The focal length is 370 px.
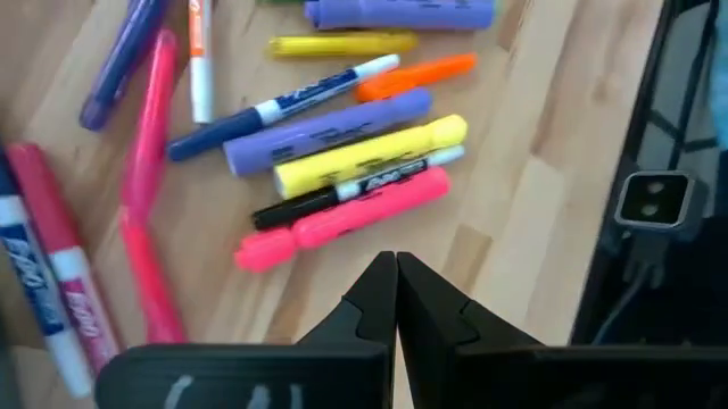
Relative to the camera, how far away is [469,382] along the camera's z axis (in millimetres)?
53

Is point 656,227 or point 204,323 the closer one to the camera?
point 204,323

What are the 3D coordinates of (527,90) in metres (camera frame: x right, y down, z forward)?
(0.116, -0.085, 0.266)

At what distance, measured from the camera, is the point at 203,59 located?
0.17 m

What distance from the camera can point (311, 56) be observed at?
0.20m

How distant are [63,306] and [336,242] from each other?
127 millimetres

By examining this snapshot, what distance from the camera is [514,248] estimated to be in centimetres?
26.3

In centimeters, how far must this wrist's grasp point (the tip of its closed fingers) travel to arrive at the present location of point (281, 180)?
9.6

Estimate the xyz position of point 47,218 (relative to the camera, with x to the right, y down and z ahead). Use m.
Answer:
(-0.133, 0.005, 0.151)

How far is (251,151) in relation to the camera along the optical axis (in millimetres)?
178

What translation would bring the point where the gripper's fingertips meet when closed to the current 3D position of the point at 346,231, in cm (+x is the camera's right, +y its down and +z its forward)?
(-2.1, -0.6, 9.0)

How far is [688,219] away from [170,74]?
33.6 centimetres

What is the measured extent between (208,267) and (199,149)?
5.9 cm

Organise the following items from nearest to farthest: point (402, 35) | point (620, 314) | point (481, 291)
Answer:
point (402, 35) → point (481, 291) → point (620, 314)

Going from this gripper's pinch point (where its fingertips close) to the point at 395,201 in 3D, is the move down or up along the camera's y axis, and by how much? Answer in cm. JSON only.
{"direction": "up", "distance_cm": 2.3}

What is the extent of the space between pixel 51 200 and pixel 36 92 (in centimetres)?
4.8

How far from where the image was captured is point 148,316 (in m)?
0.17

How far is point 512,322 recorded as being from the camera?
0.26 m

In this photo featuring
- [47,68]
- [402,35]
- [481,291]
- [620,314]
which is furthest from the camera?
[620,314]

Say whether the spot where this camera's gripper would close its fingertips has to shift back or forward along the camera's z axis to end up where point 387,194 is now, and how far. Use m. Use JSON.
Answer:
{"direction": "forward", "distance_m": 0.097}

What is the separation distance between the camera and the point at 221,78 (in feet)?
0.61

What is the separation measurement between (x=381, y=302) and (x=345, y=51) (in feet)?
0.56

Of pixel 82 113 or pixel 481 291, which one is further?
pixel 481 291

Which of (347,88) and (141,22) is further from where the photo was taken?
(347,88)

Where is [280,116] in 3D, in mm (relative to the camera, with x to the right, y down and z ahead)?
(-44, -47, 188)

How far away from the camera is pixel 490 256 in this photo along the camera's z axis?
0.26m

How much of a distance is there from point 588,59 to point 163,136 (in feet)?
1.01
